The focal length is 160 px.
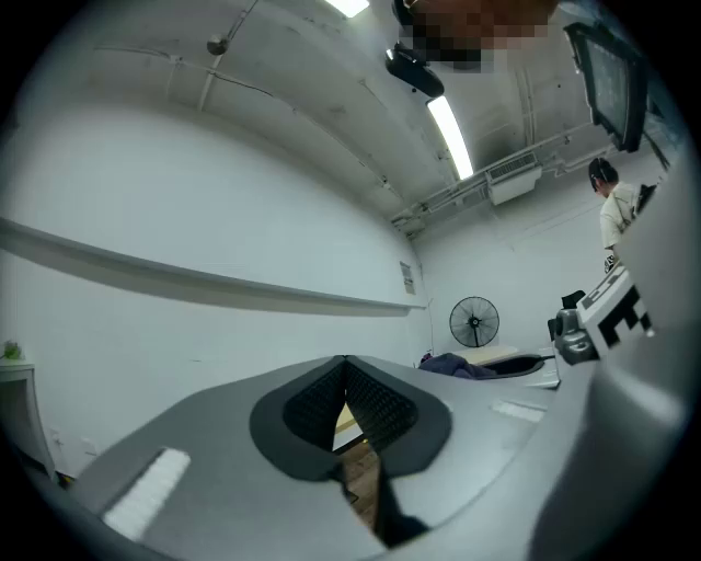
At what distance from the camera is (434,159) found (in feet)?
6.445

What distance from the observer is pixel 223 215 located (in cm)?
93.6

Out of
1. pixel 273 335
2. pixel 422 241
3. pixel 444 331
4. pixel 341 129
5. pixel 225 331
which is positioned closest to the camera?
pixel 225 331

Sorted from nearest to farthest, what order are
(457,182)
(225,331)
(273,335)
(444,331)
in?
(225,331) < (273,335) < (457,182) < (444,331)

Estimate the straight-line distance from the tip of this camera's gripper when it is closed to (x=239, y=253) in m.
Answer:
1.125

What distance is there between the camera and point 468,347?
2240mm

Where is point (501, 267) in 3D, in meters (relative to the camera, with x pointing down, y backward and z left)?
(-0.185, -2.239, -2.625)

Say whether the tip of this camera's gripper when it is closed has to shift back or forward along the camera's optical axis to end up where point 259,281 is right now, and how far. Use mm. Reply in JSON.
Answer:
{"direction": "forward", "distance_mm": 895}

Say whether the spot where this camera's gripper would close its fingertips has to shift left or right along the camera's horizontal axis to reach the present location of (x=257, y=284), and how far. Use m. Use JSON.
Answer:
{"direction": "left", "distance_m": 0.615}

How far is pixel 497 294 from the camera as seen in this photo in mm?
2201

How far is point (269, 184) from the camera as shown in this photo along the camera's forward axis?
4.273 feet

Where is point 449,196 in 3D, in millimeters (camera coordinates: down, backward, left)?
(-1526, -2608, -1886)

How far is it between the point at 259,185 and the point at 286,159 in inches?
25.49

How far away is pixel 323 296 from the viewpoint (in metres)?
1.458

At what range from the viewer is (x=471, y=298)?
2.274 meters

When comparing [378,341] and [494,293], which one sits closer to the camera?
[378,341]

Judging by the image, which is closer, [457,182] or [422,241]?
[457,182]

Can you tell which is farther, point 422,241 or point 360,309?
point 422,241

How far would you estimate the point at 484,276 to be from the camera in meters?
2.418

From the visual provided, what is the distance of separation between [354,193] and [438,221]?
2077 millimetres

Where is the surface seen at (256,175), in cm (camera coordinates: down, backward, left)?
(-91.3, -121.9, 80.7)

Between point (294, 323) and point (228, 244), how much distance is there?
2.461 ft

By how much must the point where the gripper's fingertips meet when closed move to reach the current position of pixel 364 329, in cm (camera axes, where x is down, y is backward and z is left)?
(51.9, -170.5, -17.4)

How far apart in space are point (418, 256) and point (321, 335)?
2.886 meters

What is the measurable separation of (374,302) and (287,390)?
6.369ft

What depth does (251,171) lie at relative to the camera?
1.188 metres

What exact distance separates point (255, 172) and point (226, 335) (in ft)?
4.454
